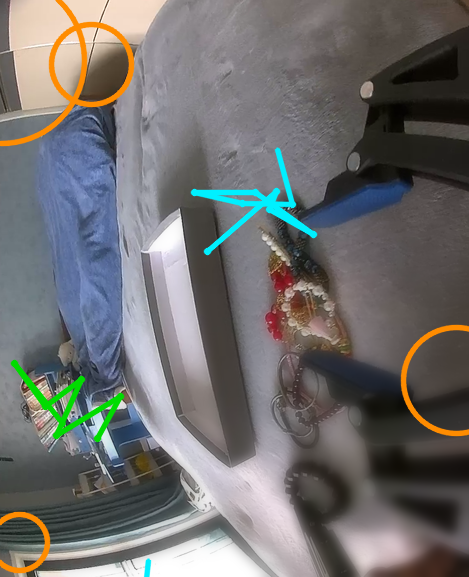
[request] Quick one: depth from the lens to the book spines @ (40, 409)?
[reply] 1.300 m
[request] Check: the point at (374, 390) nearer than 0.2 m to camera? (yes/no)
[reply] Yes
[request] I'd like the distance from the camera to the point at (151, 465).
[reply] 1.789 m
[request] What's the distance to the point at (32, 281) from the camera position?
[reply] 1.378 m
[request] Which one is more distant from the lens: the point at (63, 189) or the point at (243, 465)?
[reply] The point at (63, 189)
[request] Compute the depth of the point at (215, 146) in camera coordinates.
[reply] 0.240 m
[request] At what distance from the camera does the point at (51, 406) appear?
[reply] 1.350 m
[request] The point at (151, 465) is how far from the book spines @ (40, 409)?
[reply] 1.076 m
